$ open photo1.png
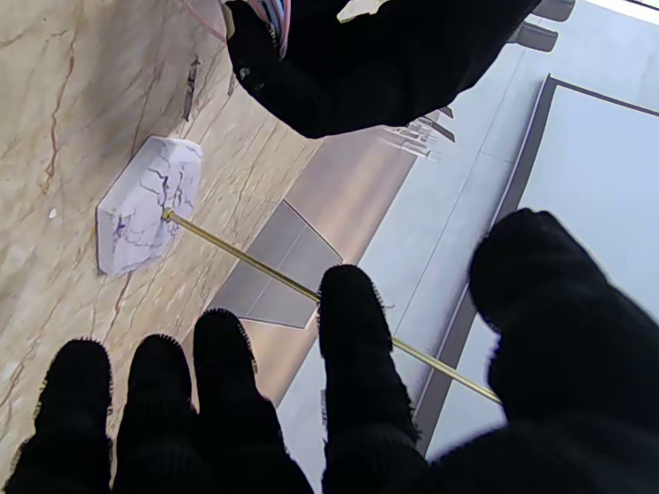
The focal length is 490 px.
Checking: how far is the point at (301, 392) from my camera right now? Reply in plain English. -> 601mm, roughly.
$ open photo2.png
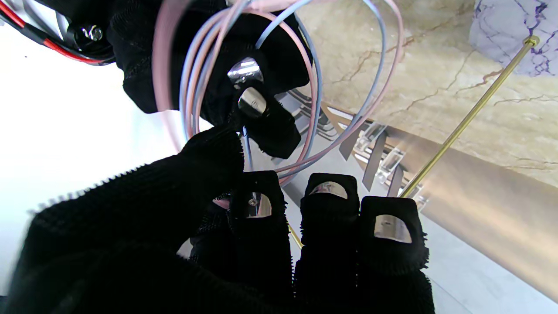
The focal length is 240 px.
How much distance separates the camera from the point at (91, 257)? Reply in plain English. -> It's about 44mm away.
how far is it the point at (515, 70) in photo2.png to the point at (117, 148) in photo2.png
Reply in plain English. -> About 1695mm, straight-line.
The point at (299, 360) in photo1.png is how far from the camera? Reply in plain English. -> I'd estimate 619mm.
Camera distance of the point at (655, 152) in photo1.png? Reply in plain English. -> Close to 995mm.
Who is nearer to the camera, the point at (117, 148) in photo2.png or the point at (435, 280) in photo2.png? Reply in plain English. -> The point at (435, 280) in photo2.png is closer to the camera.
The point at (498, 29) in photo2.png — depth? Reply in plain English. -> I'd estimate 178mm.
